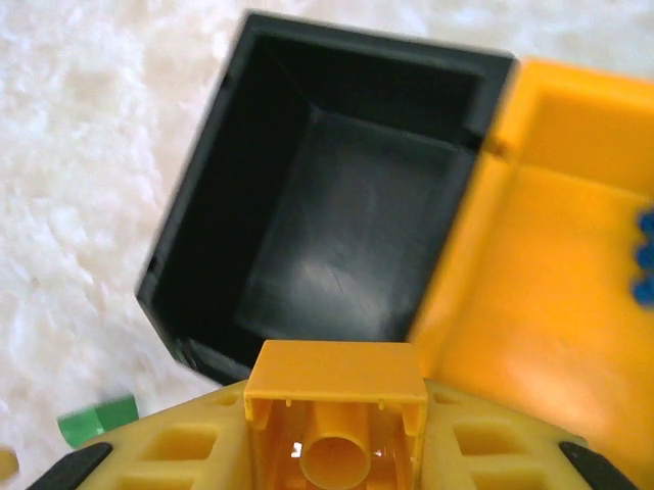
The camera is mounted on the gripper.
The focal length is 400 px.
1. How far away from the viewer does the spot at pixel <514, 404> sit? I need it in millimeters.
195 mm
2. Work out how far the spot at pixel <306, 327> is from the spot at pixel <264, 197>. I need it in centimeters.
8.0 cm
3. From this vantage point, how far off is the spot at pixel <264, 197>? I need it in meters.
0.237 m
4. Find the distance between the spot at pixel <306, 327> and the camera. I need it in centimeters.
23.5 cm
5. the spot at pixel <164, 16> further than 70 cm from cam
no
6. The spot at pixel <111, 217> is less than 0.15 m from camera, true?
no
